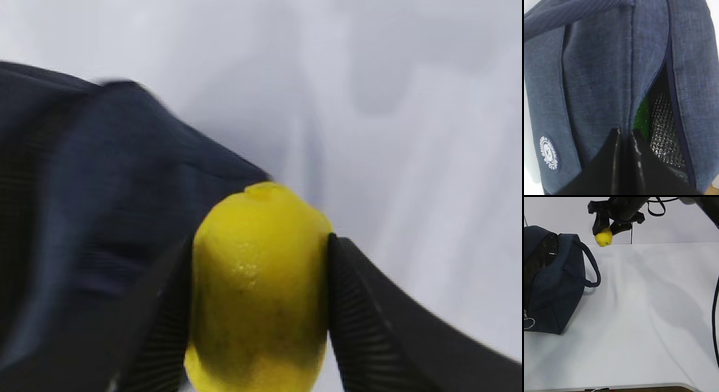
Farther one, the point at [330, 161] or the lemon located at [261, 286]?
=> point at [330, 161]
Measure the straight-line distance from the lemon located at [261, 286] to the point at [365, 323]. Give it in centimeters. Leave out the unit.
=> 2.8
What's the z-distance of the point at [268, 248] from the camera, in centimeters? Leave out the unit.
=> 10.4
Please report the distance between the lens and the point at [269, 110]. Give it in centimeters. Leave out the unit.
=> 32.4
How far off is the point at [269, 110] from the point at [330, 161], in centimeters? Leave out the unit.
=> 6.6
